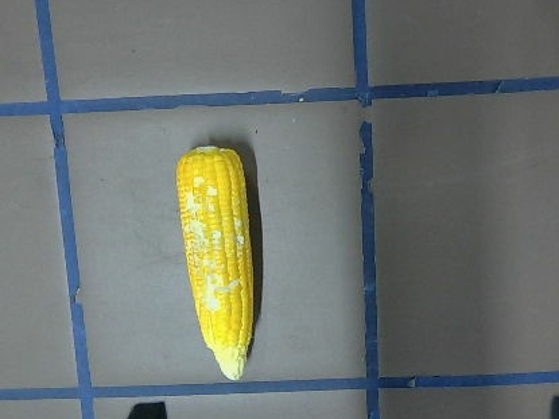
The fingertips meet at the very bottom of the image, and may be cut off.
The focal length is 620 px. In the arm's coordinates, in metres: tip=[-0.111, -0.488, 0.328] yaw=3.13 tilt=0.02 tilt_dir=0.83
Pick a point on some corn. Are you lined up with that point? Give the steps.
Corn: at (210, 178)
Going straight down, the gripper lands at: (329, 209)
Error right in the picture ≈ -0.085 m
Error up in the picture ≈ 0.032 m
Picture right, in the arm's axes = (cos(yaw), sin(yaw)) = (cos(3.13), sin(3.13)) = (-1.000, 0.012)
Picture up, in the arm's axes = (-sin(yaw), cos(yaw)) = (-0.012, -1.000)
Move = error right * picture right + error up * picture up = -0.085 * (-1.000, 0.012) + 0.032 * (-0.012, -1.000) = (0.085, -0.033) m
Goal = tip + move = (-0.111, -0.488) + (0.085, -0.033) = (-0.026, -0.521) m
Length of the move = sqrt(0.085^2 + (-0.033)^2) = 0.091 m
Lined up (within 0.02 m)? 0.091 >= 0.02, so no
